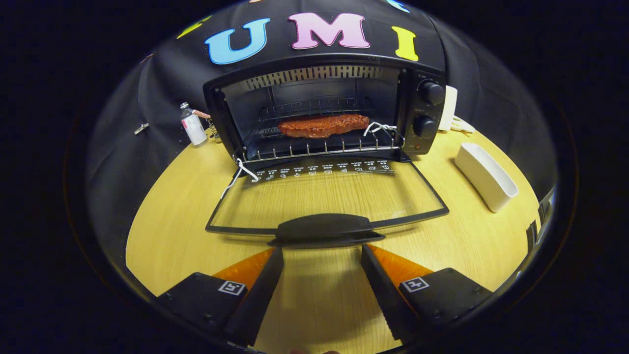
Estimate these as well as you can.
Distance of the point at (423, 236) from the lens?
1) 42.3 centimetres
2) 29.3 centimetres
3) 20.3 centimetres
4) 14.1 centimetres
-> 4) 14.1 centimetres
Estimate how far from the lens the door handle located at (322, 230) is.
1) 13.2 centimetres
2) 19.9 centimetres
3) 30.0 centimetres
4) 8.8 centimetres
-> 1) 13.2 centimetres
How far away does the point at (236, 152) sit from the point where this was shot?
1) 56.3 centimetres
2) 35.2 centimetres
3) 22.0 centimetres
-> 3) 22.0 centimetres
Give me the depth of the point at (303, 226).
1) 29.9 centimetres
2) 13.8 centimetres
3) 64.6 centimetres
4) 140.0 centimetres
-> 2) 13.8 centimetres
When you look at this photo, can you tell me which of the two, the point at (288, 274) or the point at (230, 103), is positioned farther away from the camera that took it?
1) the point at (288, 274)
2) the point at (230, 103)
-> 2) the point at (230, 103)
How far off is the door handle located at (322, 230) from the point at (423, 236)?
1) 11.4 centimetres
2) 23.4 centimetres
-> 1) 11.4 centimetres
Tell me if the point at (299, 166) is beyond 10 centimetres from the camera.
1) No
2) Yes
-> 2) Yes
